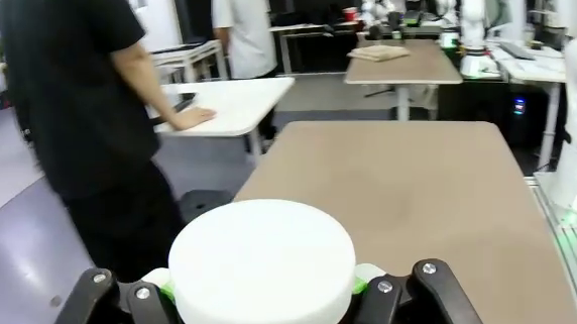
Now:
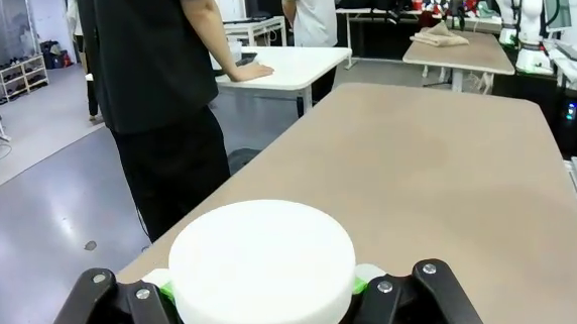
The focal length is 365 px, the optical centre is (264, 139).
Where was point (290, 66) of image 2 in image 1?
[232, 105]
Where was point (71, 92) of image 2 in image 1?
[14, 136]
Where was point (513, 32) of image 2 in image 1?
[454, 36]
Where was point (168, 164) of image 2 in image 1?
[118, 226]
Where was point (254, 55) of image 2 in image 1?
[194, 94]
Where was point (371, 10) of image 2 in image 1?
[306, 25]
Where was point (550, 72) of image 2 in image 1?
[497, 75]
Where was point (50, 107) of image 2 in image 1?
out of view
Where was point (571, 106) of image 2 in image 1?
[519, 101]
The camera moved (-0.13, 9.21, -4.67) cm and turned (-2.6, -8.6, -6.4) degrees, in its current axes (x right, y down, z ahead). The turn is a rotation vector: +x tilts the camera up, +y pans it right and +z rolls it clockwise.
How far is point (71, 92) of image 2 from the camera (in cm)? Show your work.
In image 1: (14, 136)
Lens distortion: too large to triangulate
Depth ≈ 545.3 cm
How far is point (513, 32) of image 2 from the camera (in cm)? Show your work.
In image 1: (454, 36)
Lens distortion: too large to triangulate
Depth ≈ 212.6 cm
